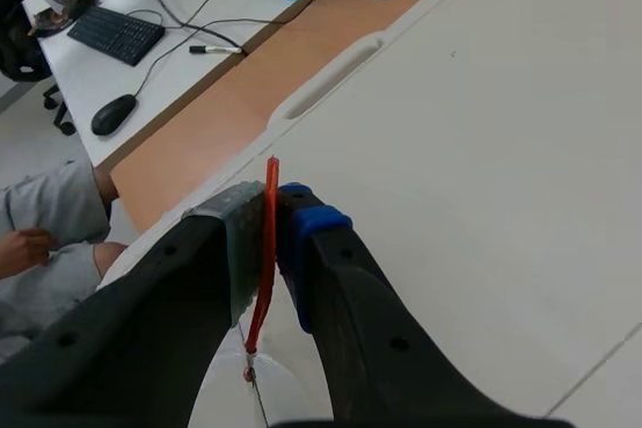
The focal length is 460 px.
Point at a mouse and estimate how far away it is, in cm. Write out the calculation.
Pixel: (109, 117)
Endpoints: (94, 133), (132, 95)
Span in the image = √((132 − 94)² + (133 − 95)²) = 54 px
Real span ≈ 10.4 cm
Distance from the camera = focal length × real span / span in the image = 460 × 10.4 / 54 = 88.6 cm
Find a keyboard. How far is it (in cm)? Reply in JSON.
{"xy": [125, 38], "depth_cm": 103.6}
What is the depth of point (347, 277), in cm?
8.1
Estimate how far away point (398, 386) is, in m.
0.057
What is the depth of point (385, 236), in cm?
28.0
